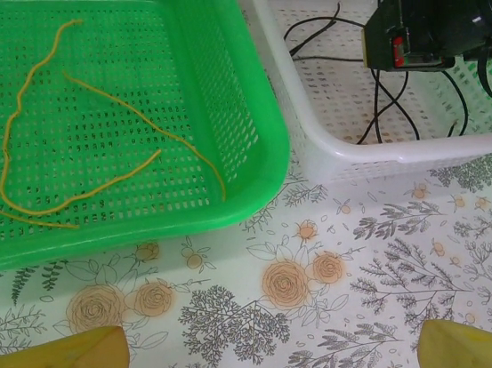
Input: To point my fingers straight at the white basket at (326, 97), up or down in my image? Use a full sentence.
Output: For the jaws to point directly at the white basket, the camera frame direction is up.
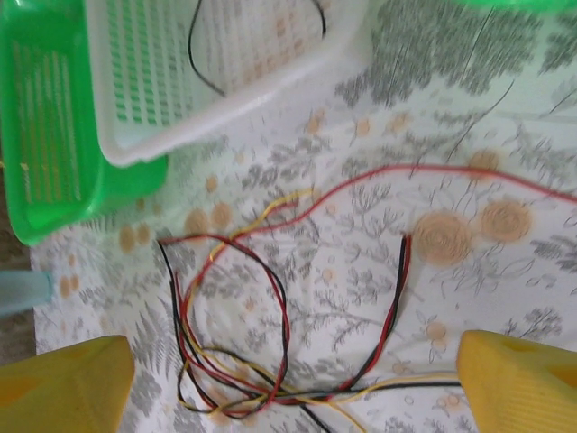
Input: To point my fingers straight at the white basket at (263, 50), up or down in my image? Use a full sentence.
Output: For the jaws to point directly at the white basket, the camera frame direction is up.
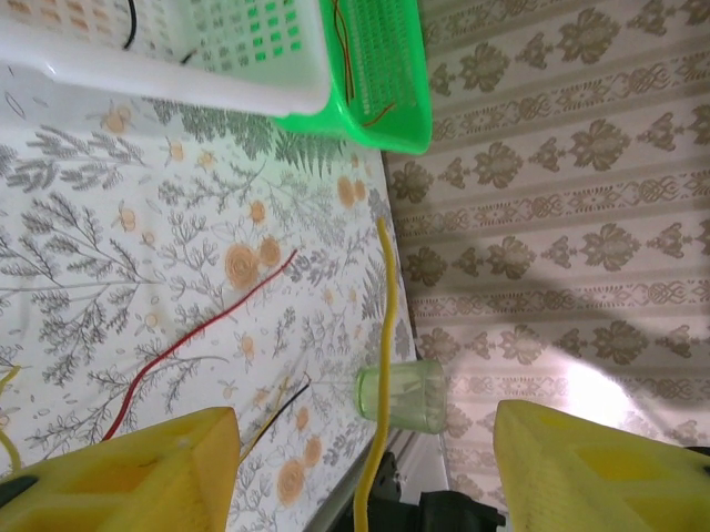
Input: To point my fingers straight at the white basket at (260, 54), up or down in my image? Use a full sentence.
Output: For the jaws to point directly at the white basket, the camera frame direction is up.
